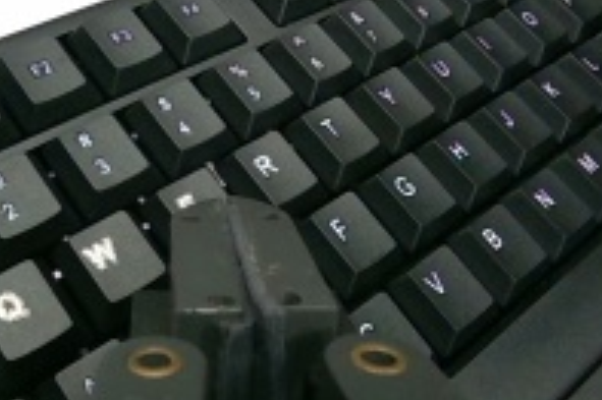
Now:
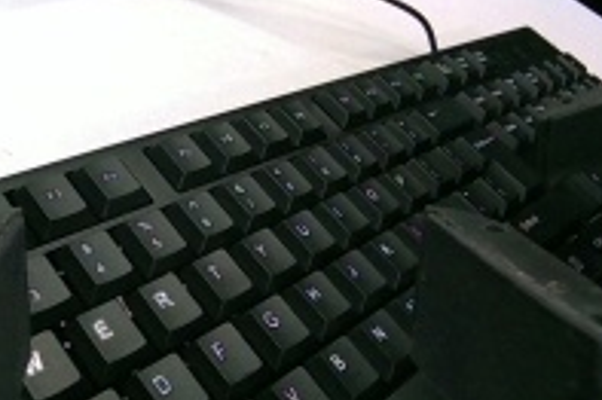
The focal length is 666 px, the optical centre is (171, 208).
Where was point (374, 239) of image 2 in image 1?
[533, 77]
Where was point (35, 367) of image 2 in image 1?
[107, 259]
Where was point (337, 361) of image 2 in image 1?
[491, 238]
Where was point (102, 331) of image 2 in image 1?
[190, 209]
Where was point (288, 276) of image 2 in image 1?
[425, 129]
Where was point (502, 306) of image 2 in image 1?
on the gripper
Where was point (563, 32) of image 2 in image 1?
out of view
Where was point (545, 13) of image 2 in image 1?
out of view
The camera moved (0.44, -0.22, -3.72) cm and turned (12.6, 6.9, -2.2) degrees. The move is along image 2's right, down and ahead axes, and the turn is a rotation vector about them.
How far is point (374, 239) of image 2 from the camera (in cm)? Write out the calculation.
Match in image 1: (533, 77)
Lens distortion: small
Without the rotation = (533, 77) rotated by (-12.6, -6.9, 2.2) degrees = (432, 240)
Parallax in x = 432 - 374 = 58 px
Pixels from centre = 432 - 171 = 261 px
Depth = (focal length * move right - pixels from centre * move ahead) / parallax = (666 * 0.44 - 261 * (-3.72)) / 58 = (293.04 - (-970.92)) / 58 = 1263.96 / 58 = 21.8 cm
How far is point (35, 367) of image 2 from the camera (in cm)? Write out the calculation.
Match in image 1: (107, 259)
Lens distortion: small
Without the rotation = (107, 259) rotated by (-12.6, -6.9, 2.2) degrees = (15, 410)
Parallax in y = 410 - 367 = 43 px
Pixels from centre = 410 - 208 = 202 px
Depth = (focal length * move down - pixels from centre * move ahead) / parallax = (666 * (-0.22) - 202 * (-3.72)) / 43 = (-146.52 - (-751.44)) / 43 = 604.92 / 43 = 14.1 cm
